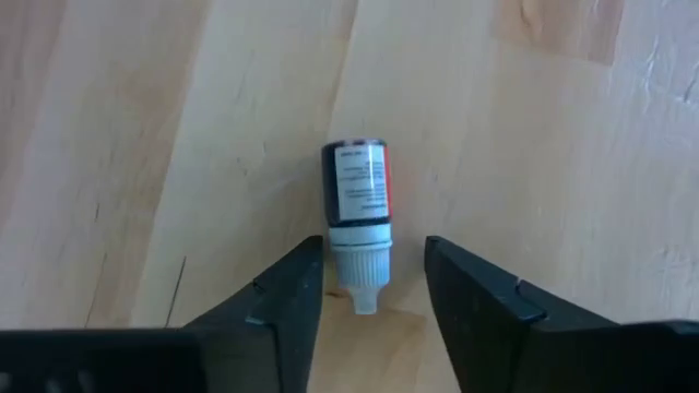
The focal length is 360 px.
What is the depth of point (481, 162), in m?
0.114
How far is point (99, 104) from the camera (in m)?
0.109
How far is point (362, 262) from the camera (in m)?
0.096
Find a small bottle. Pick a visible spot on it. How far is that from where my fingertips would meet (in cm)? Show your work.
Where the fingertips would meet: at (383, 256), depth: about 10.9 cm
Small bottle: at (355, 157), depth: about 9.4 cm
Ahead = object depth - fingertip depth = 9.4 - 10.9 = -1.5 cm
Right of the fingertips: about -0.9 cm
Down from the fingertips: about -2.9 cm
Total distance = sqrt(ahead^2 + right^2 + down^2) = sqrt((-1.5)^2 + (-0.9)^2 + (-2.9)^2) = 3.4 cm
